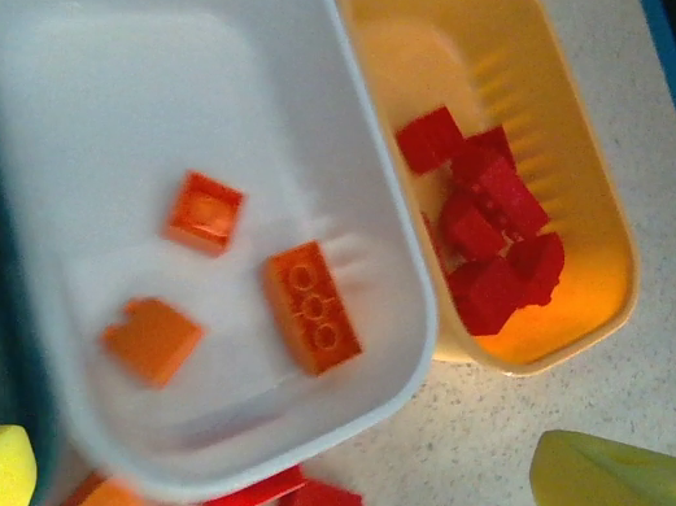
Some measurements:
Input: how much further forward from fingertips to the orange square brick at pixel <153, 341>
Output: approximately 0.108 m
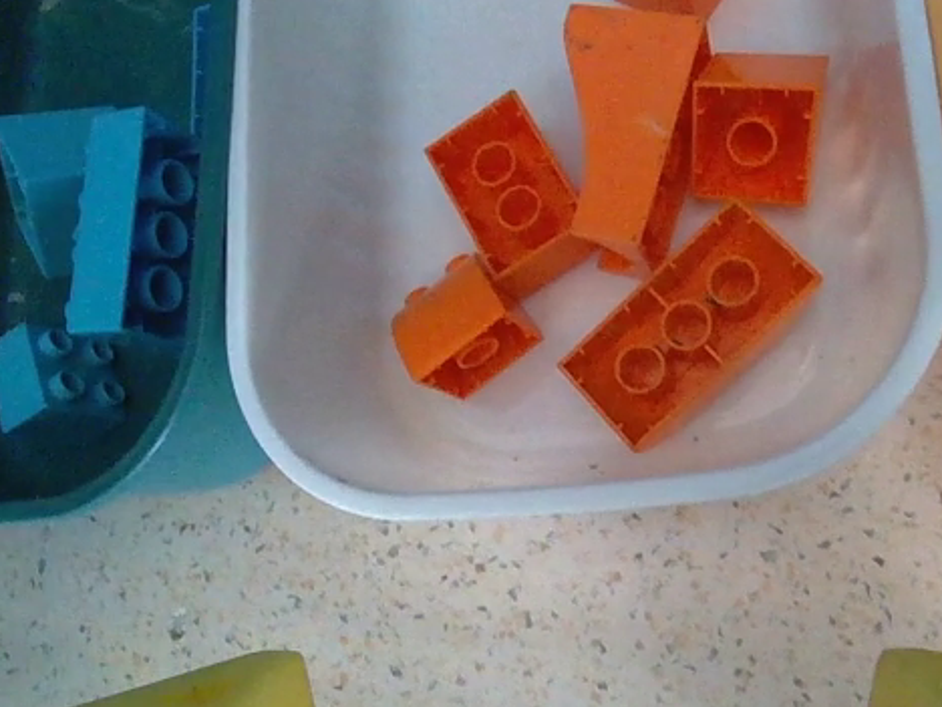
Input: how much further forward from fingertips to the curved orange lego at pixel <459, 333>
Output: approximately 0.126 m
